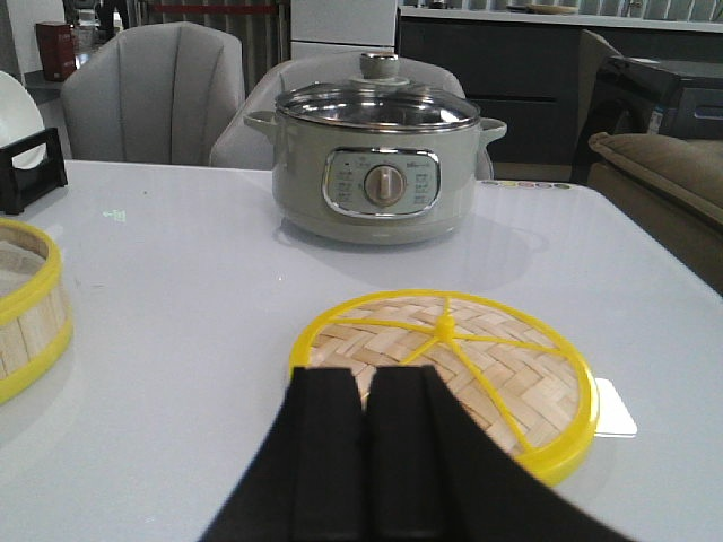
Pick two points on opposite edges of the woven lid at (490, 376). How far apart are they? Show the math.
Actual size ≈ 21.2 cm
Opposite edges: (337, 306), (595, 425)
Apparent size = √((595 - 337)² + (425 - 306)²) = 284 px
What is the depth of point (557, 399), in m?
0.368
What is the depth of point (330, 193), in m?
0.577
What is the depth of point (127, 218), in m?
0.673
